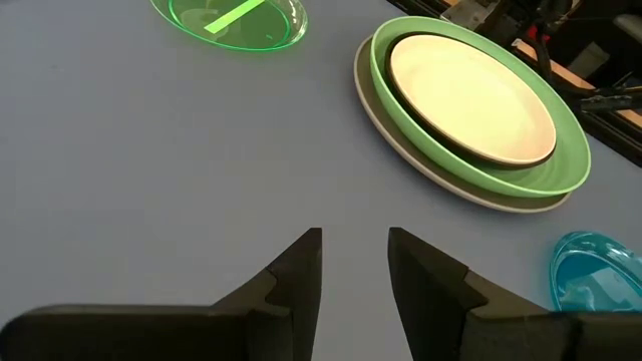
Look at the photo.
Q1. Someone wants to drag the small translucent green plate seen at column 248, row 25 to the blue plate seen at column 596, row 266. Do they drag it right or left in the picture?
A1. Right

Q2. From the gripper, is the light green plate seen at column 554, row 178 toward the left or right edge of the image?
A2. Right

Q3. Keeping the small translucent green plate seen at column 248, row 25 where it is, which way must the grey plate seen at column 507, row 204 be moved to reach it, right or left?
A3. Left

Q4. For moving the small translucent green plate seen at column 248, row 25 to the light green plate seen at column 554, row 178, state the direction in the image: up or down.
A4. Down

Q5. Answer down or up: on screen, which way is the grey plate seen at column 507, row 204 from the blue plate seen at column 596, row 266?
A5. Up

